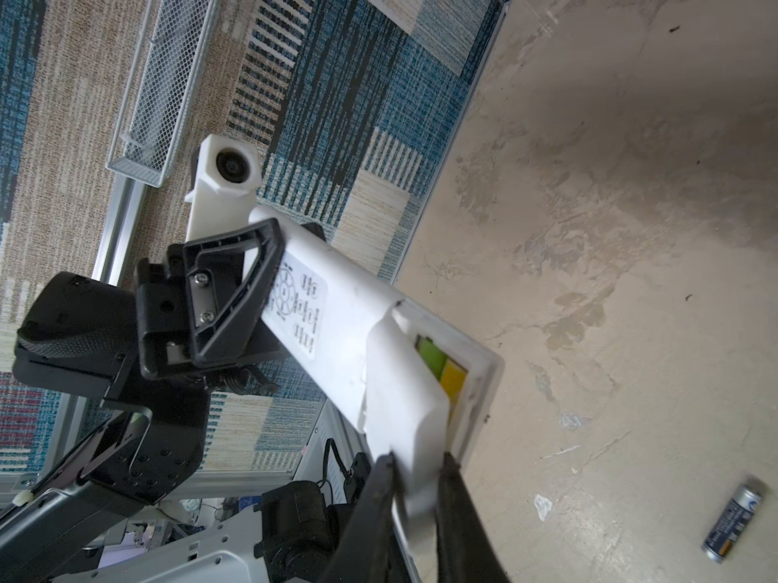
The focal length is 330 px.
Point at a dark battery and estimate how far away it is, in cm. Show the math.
Pixel: (736, 517)
Opposite edges: (710, 557), (753, 490)
Span in the image = √((753 − 710)² + (557 − 490)²) = 80 px
Physical span ≈ 4.3 cm
Depth = focal length × physical span ÷ span in the image = 330 × 4.3 ÷ 80 = 17.7 cm
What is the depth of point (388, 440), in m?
0.089
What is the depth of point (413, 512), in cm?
8.2
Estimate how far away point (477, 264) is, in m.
0.410
